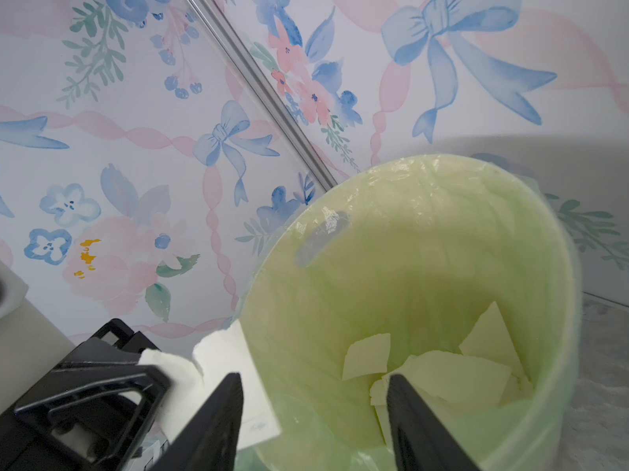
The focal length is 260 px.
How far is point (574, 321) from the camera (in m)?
0.12
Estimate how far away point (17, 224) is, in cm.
42.8
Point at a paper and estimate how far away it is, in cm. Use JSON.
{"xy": [367, 356], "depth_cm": 37.3}
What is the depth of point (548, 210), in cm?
15.1
